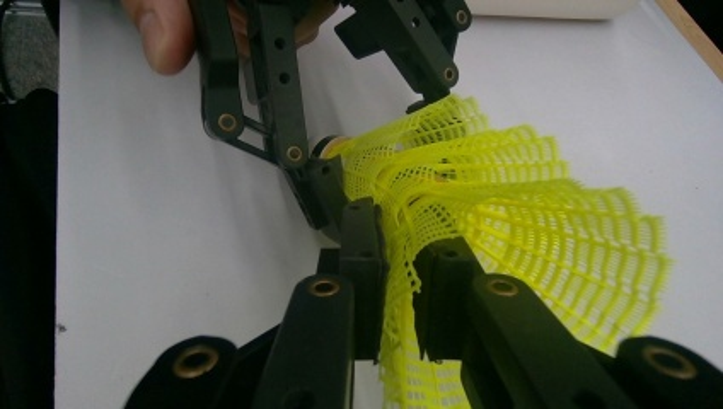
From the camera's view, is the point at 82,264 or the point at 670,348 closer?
the point at 670,348

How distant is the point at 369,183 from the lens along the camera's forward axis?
115mm

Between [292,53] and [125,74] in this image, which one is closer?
[292,53]

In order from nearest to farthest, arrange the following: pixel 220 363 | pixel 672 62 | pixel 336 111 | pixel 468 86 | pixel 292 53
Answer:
pixel 220 363, pixel 292 53, pixel 336 111, pixel 468 86, pixel 672 62

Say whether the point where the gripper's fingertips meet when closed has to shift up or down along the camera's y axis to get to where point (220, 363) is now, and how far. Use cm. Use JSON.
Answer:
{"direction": "down", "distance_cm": 1.8}

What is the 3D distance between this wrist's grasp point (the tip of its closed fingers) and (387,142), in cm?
3.2

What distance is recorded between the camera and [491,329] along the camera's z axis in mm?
62

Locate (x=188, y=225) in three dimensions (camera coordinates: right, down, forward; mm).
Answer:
(-73, 9, 156)

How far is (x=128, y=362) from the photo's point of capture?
0.427 ft

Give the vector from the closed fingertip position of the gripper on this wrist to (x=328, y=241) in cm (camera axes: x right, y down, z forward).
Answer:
(-2.4, 1.0, 5.7)

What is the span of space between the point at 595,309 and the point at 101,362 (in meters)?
0.158

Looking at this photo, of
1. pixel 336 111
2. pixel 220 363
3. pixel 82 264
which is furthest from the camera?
pixel 336 111

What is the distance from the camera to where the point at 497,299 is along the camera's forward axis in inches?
2.64

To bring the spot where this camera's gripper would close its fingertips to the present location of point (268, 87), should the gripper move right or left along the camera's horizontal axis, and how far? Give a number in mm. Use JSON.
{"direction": "left", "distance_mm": 37}

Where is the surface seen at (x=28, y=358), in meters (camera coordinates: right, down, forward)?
(-0.155, 0.072, 0.172)

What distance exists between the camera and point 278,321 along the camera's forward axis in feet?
0.490

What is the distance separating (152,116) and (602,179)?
10.34 inches

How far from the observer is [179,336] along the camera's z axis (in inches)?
5.42

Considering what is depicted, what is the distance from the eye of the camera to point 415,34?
0.114m

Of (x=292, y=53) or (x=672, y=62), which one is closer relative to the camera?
(x=292, y=53)

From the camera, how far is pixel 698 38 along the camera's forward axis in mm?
402

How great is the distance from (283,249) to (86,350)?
0.078 m

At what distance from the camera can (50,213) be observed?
0.218m

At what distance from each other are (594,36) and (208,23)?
33.0cm

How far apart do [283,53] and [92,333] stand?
0.388 ft

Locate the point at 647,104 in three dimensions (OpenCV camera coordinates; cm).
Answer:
(22.5, -7.8, 28.9)

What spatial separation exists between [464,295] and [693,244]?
246mm
